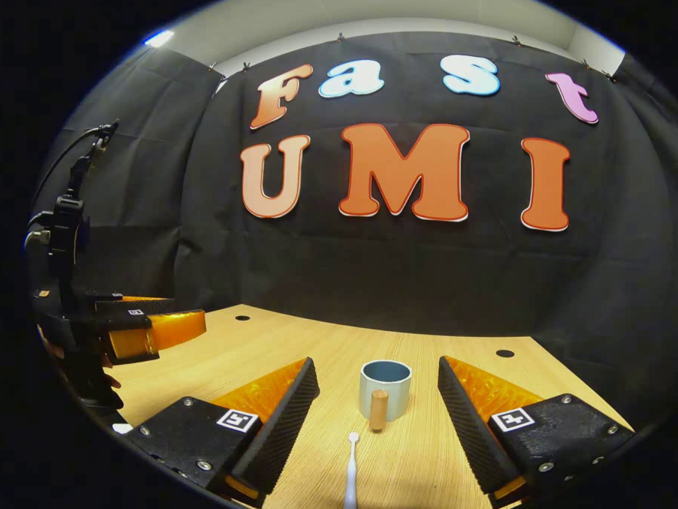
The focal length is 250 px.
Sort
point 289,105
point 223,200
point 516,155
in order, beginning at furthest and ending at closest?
1. point 223,200
2. point 289,105
3. point 516,155

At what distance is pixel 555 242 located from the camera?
0.470 m

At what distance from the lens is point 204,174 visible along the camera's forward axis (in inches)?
30.77

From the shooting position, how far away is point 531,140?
1.454 feet

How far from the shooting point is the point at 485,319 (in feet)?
1.950

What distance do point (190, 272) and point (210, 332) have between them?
36.6 cm

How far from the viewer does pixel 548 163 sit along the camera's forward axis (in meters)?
0.434

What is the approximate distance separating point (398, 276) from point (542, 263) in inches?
17.32

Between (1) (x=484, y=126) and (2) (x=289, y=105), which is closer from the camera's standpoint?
(1) (x=484, y=126)

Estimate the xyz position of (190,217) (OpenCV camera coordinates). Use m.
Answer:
(-0.583, -0.162, 0.794)

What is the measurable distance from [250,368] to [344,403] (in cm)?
21.3

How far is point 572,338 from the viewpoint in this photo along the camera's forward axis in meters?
0.456

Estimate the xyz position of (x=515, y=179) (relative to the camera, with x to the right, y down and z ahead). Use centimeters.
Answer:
(46.8, -24.1, 49.0)

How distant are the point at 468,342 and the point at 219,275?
92.0 centimetres

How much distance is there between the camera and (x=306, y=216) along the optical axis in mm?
735

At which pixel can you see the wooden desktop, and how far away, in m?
(247, 349), 0.506 m

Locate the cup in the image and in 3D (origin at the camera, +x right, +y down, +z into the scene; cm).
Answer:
(388, 384), at (5.3, 17.5, 24.2)

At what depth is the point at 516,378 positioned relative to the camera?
1.078ft

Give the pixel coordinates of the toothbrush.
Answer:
[350, 472]

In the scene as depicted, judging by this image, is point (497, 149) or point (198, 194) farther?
point (198, 194)
